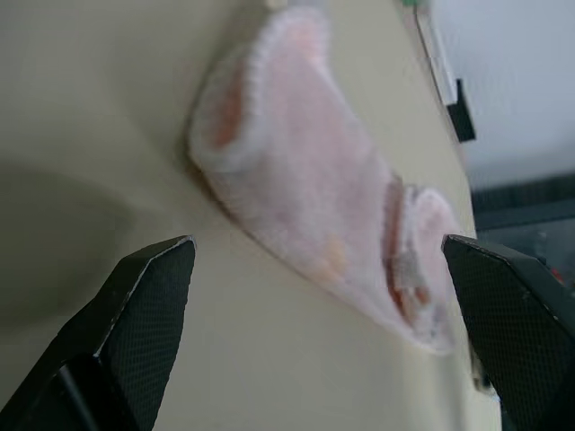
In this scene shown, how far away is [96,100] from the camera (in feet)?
0.29

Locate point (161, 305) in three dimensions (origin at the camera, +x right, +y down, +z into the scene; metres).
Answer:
(-0.027, 0.020, 0.077)

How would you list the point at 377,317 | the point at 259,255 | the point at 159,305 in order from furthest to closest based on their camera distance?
the point at 377,317, the point at 259,255, the point at 159,305

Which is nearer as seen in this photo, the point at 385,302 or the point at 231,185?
the point at 231,185

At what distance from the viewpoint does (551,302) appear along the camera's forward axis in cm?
6.3

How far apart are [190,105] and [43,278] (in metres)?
0.07

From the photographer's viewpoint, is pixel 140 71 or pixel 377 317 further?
pixel 377 317

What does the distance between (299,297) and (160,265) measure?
8.6cm

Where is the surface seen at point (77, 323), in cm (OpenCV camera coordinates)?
(-3.6, 1.9, 6.1)

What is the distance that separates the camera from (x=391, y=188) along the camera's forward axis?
27.5cm

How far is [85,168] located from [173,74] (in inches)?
1.76

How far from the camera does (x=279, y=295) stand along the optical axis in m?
0.14

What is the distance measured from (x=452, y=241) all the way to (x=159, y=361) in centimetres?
8.0

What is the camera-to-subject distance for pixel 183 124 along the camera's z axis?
0.11 meters

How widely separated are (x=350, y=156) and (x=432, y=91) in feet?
1.72

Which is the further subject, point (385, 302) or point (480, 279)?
point (385, 302)

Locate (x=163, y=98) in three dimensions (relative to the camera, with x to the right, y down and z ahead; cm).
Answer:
(-3.7, -3.6, 10.7)

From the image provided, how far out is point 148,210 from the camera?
9.8 cm

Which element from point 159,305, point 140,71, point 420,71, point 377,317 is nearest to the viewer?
point 159,305

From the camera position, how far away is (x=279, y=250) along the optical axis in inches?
5.72

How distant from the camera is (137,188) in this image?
9.6 cm

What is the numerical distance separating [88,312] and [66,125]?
46 mm

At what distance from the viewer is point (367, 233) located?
0.23m
